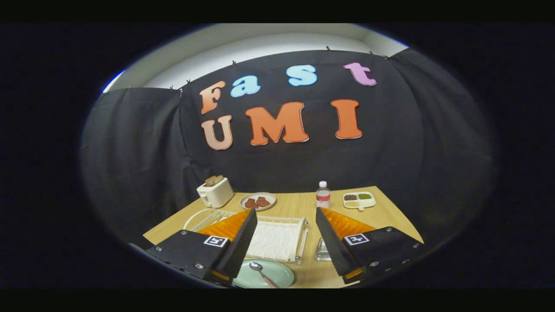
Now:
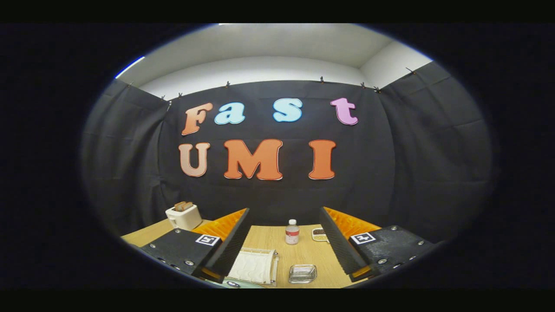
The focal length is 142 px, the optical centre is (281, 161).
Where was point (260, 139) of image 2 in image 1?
[281, 104]
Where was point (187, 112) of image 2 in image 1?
[201, 93]
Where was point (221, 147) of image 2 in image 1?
[243, 117]
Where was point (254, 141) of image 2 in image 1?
[275, 106]
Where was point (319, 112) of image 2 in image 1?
[335, 75]
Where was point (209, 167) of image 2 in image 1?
[235, 137]
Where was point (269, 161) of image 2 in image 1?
[294, 123]
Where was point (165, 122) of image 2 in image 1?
[182, 107]
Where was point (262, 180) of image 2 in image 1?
[289, 143]
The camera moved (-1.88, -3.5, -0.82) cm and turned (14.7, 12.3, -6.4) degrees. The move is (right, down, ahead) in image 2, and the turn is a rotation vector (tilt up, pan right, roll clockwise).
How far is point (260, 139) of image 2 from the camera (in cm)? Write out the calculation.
Same point in image 1: (281, 104)
Lens distortion: too large to triangulate
Depth ~ 85.2 cm
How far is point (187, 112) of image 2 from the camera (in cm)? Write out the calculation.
Same point in image 1: (201, 93)
Lens distortion: too large to triangulate
Depth ~ 87.9 cm
